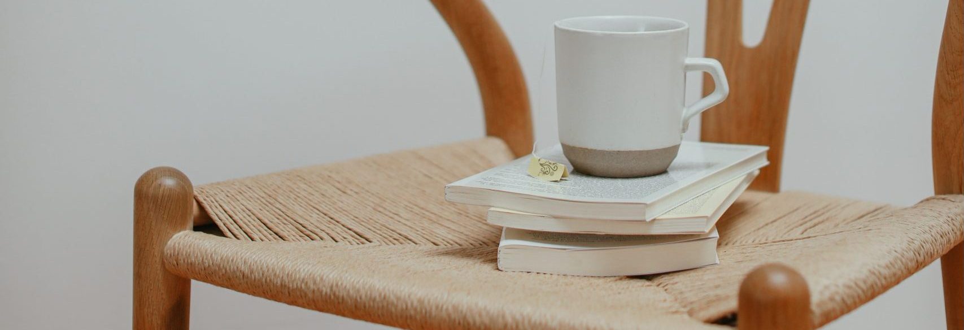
**Question:** distance camera the mug rim
Roughly is fine.
**Answer:** 883 mm

**Question:** Which is the far one, point (x=495, y=133) or point (x=688, y=269)?
**Answer:** point (x=495, y=133)

**Question:** Give the depth of the white ceramic mug relative to the camera. Roughly is fine.
**Answer:** 888 mm

**Question:** Can you tell how far point (x=621, y=133) is from the camera? Roughly is fine.
**Answer:** 893 mm

